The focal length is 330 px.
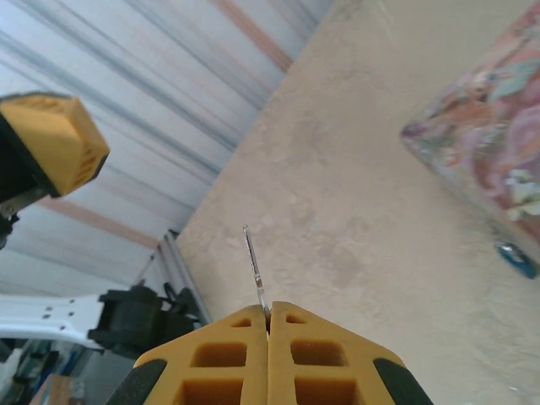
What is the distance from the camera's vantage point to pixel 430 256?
317 millimetres

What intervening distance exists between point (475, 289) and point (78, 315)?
17.88 inches

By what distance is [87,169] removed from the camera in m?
0.183

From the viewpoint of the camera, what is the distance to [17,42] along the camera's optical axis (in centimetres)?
54.6

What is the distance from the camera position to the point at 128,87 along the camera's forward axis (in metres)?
0.645

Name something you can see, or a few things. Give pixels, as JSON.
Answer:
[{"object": "padlock", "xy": [515, 257]}, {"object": "thin silvery key", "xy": [253, 266]}]

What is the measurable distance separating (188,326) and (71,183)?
14.78 inches

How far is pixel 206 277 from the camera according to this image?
585mm

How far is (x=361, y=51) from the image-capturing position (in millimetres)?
546

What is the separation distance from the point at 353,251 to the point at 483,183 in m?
0.180

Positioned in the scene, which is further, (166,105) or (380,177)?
(166,105)

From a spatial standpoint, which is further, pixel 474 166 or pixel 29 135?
pixel 474 166

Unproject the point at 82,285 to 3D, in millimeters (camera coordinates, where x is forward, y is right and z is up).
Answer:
(749, -422, -193)

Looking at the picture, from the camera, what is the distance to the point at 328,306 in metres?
0.376

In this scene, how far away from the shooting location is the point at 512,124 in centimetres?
23.0

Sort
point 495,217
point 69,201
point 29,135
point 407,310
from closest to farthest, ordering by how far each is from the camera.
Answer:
point 29,135
point 495,217
point 407,310
point 69,201

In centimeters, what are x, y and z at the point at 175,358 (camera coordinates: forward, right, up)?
(6.5, -1.8, -3.1)
